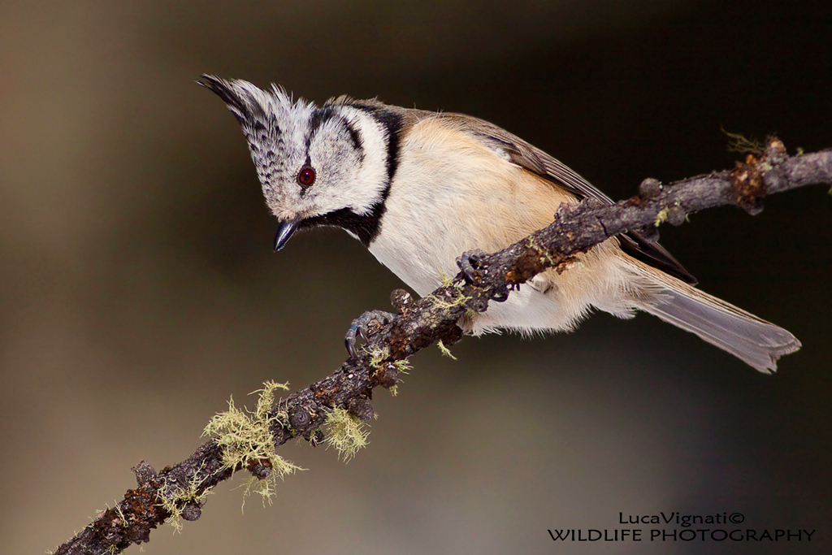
How far off is the pale green lichen @ (x=252, y=440) from whoever took this picture?
Answer:
about 4.9 inches
What's the as-the-crow-flies distance from the pale green lichen @ (x=252, y=440) to the bird @ (x=463, y=211)?
Answer:
about 2.2 inches
Estimate the camera's range to the bird.
Answer:
about 5.8 inches
What's the as-the-crow-flies distance from the point at (x=591, y=286) to the point at (x=588, y=231)?
Answer:
about 1.7 inches
How far into the scene is the point at (x=588, y=231), counting from the camera?
Answer:
about 4.6 inches
How far is the point at (x=591, y=286) from where the picture was taken?
Answer:
about 6.1 inches
In the actual world, the point at (x=372, y=201) is how far from the point at (x=459, y=214)?
Answer:
about 0.7 inches
